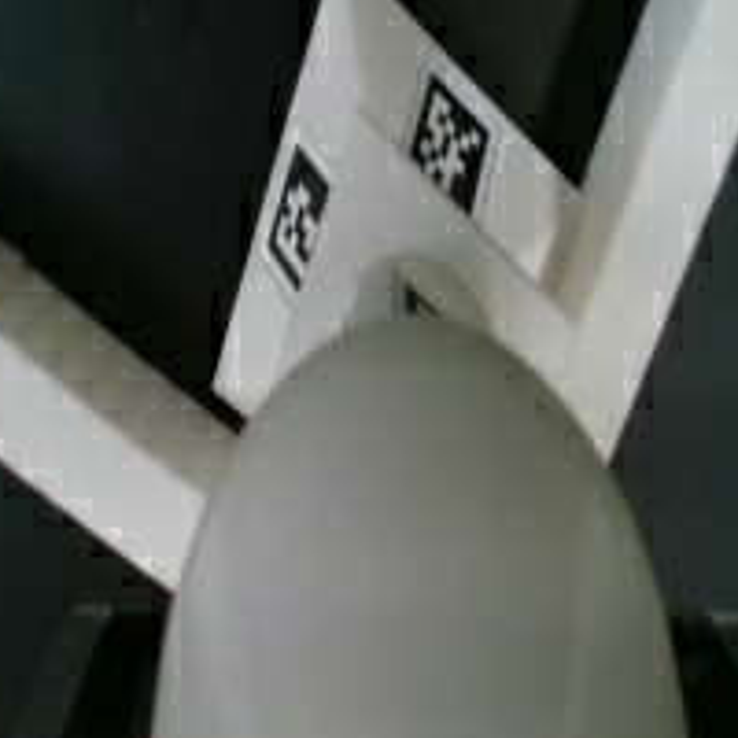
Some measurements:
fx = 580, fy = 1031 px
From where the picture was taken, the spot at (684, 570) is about 0.21 m away.
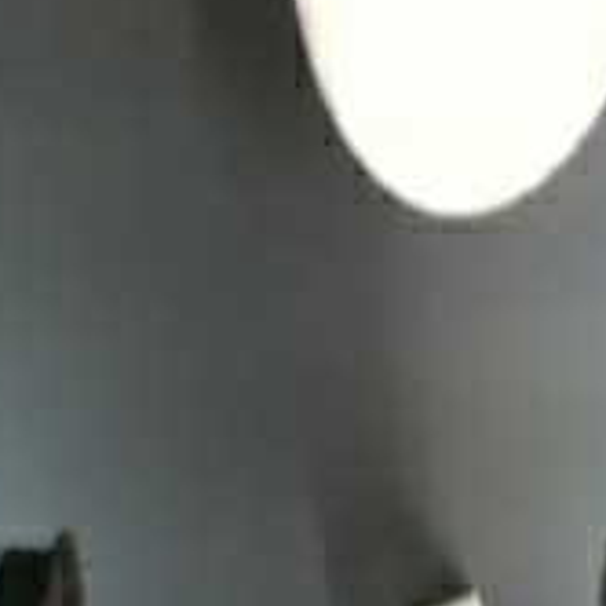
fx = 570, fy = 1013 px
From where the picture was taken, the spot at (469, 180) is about 0.09 m away.
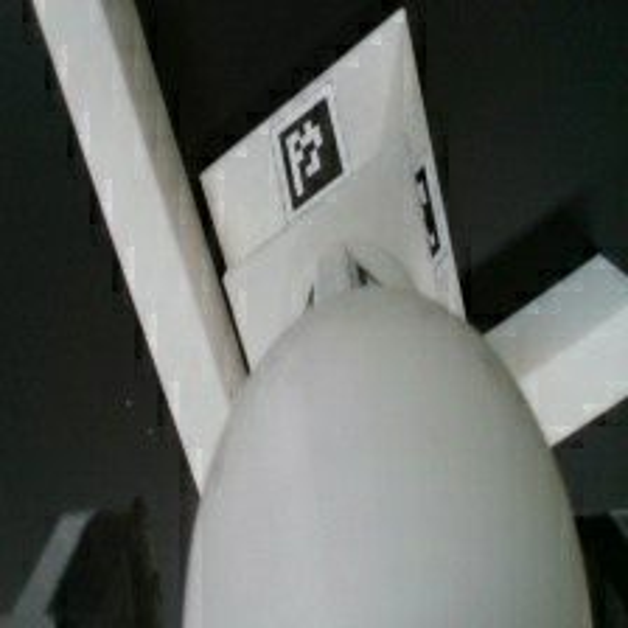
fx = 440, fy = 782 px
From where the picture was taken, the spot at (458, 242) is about 0.19 m away.
